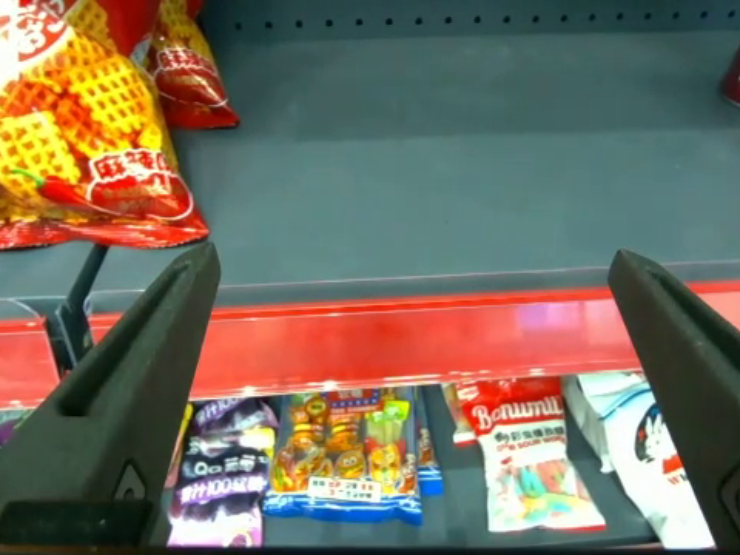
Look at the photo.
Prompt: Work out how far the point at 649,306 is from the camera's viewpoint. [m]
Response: 0.112

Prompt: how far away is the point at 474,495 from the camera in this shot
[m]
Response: 0.569

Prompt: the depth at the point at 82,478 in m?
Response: 0.064

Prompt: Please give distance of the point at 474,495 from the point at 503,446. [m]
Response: 0.066

